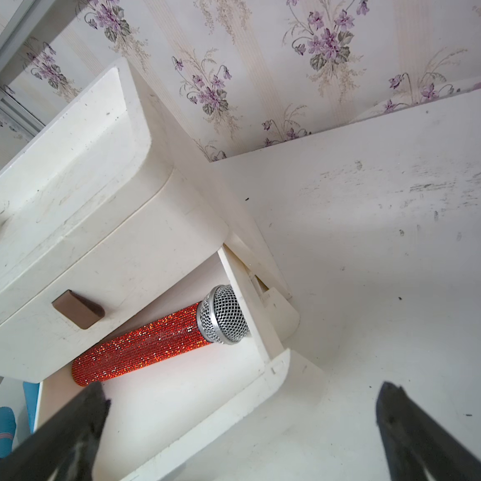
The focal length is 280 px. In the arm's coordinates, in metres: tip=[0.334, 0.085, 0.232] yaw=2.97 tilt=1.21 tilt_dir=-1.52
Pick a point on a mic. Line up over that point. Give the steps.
Mic: at (155, 343)
Where the gripper would land: (368, 453)
Error right in the picture ≈ -0.155 m
Error up in the picture ≈ 0.080 m
Picture right, in the arm's axes = (cos(yaw), sin(yaw)) = (cos(2.97), sin(2.97)) = (-0.985, 0.171)
Picture up, in the arm's axes = (-sin(yaw), cos(yaw)) = (-0.171, -0.985)
Move = error right × picture right + error up × picture up = -0.155 × (-0.985, 0.171) + 0.080 × (-0.171, -0.985) = (0.139, -0.105) m
Goal = tip + move = (0.334, 0.085) + (0.139, -0.105) = (0.473, -0.020) m
Distance to move = √(0.139² + (-0.105)²) = 0.174 m
Lined up before the move (within 0.02 m)? 0.174 ≥ 0.02, so no
